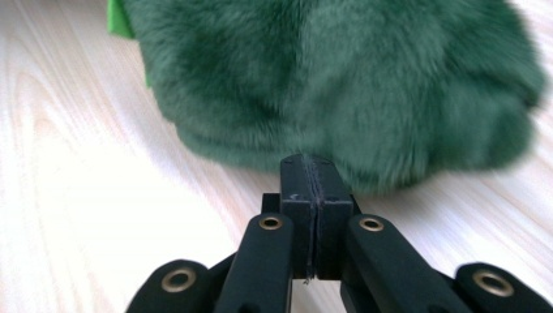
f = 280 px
The surface at column 41, row 16 is how far from the surface at column 111, row 228?
Options: 26.4 cm | 17.5 cm
17.5 cm

How far does the surface at column 41, row 16 lie from the point of view of this shot?
Options: 19.7 cm | 9.8 cm
19.7 cm

Range to the surface at column 38, row 108?
Options: 7.6 cm | 16.0 cm
16.0 cm

If you measured straight from the surface at column 59, row 275 to the surface at column 38, row 108 with a ruler, what would you get?
Options: 22.3 cm | 9.8 cm | 14.8 cm | 33.7 cm
9.8 cm

Find the distance between the surface at column 201, row 125 and the camera.
Options: 9.5 cm | 43.4 cm | 20.3 cm
9.5 cm

ok so the surface at column 463, row 89 and the surface at column 59, row 275, which one is further away from the camera in this shot
Options: the surface at column 59, row 275 | the surface at column 463, row 89
the surface at column 59, row 275

Tell me how far into the scene the surface at column 111, row 228 sits, measured from the camera.
Options: 12.5 cm | 24.5 cm
12.5 cm

